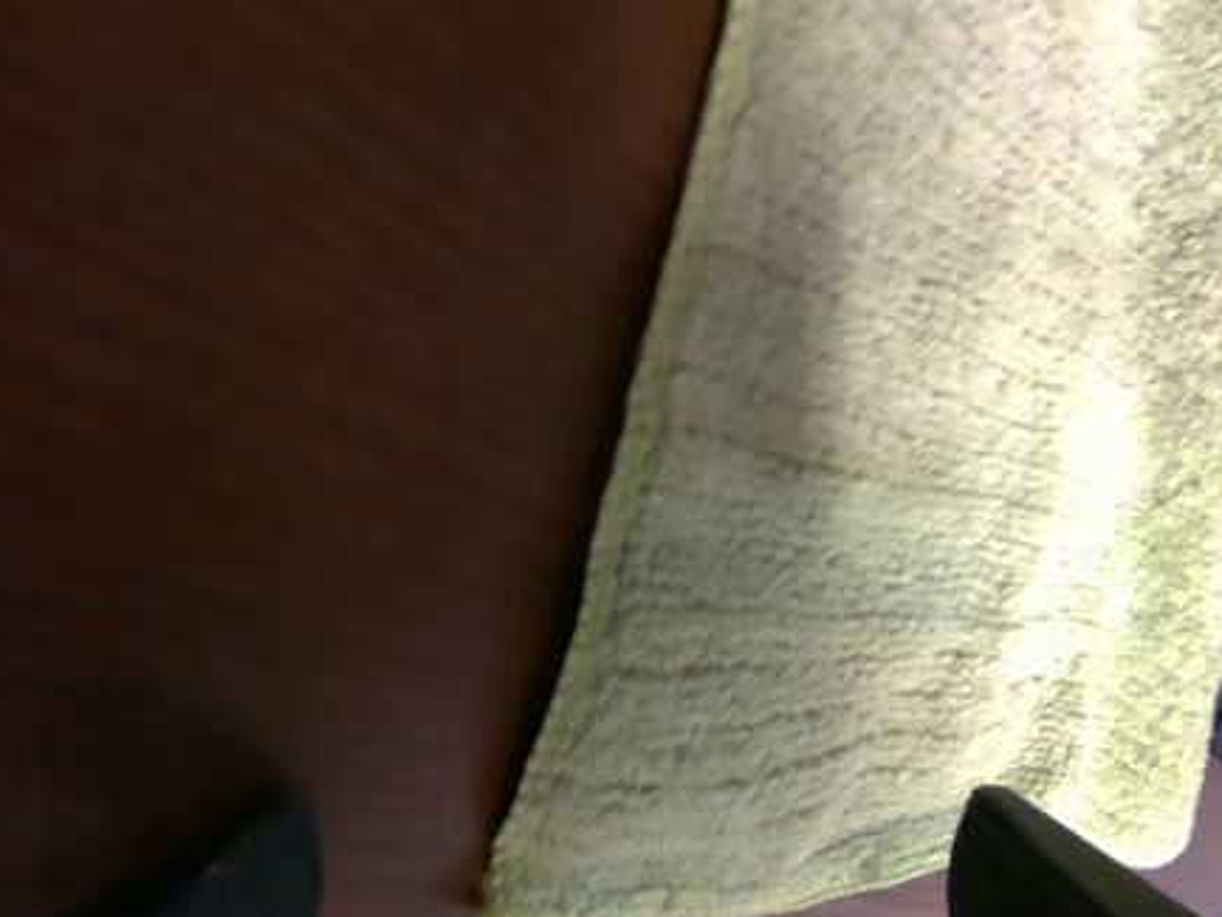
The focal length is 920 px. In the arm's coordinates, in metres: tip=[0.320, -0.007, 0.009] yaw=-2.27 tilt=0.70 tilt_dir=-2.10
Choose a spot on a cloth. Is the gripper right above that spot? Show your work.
Cloth: at (1048, 224)
Spot straight below the gripper: (503, 741)
Gap right in the image ≈ 0.104 m
Gap up in the image ≈ 0.058 m
Image right, in the arm's axes = (cos(yaw), sin(yaw)) = (cos(-2.27), sin(-2.27)) = (-0.644, -0.765)
Image up, in the arm's axes = (-sin(yaw), cos(yaw)) = (0.765, -0.644)
Move = gap right * image right + gap up * image up = 0.104 * (-0.644, -0.765) + 0.058 * (0.765, -0.644) = (-0.023, -0.117) m
Goal = tip + move = (0.320, -0.007) + (-0.023, -0.117) = (0.297, -0.124) m
Length of the move = sqrt((-0.023)^2 + (-0.117)^2) = 0.119 m
Lined up (within 0.02 m)? 0.119 >= 0.02, so no
